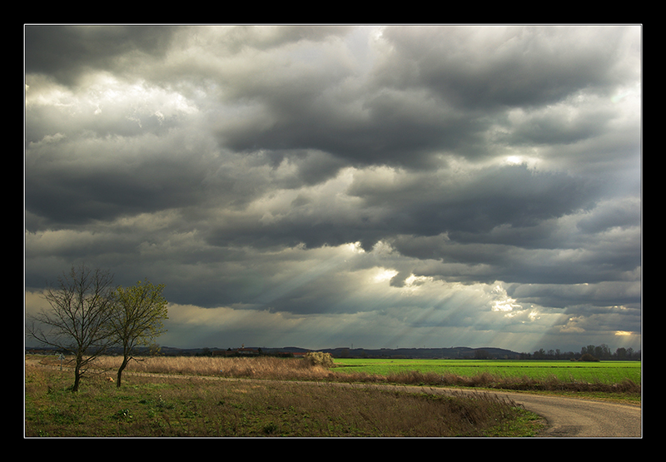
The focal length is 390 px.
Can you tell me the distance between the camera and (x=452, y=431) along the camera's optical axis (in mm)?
21188

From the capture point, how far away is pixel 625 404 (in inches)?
1008

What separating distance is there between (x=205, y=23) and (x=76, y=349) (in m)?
24.1

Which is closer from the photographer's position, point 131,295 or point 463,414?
point 463,414

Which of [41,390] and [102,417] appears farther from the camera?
[41,390]

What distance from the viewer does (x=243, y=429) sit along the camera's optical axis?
1978 cm

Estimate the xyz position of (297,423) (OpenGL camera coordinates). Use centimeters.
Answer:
(-192, -1043, -2117)

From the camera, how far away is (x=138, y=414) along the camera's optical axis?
71.1 feet

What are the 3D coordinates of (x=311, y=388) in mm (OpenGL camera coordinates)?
(-2040, -15119, -37500)

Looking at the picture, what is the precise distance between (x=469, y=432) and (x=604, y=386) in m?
20.1

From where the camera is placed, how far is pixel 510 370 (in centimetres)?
6203

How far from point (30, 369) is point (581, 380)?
175ft

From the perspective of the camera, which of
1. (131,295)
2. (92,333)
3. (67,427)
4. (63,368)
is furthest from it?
(63,368)

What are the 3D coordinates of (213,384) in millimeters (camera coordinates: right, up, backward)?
(-12149, -15578, -39688)

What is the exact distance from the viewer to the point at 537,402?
27281 mm

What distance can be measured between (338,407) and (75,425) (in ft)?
47.3

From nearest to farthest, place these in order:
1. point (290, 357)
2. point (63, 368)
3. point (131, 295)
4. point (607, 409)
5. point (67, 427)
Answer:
point (67, 427) < point (607, 409) < point (131, 295) < point (63, 368) < point (290, 357)

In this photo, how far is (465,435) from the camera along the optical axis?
66.9ft

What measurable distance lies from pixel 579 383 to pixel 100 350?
3971 cm

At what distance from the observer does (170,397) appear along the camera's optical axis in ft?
92.9

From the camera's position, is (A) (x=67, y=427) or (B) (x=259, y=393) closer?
(A) (x=67, y=427)

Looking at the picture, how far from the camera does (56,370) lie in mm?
43688

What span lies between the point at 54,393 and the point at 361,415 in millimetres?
20865
